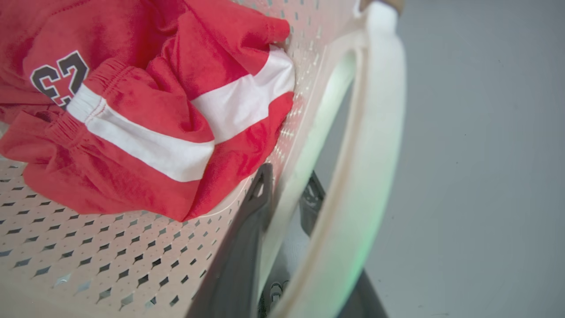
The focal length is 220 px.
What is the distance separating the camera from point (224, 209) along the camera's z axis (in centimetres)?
22.5
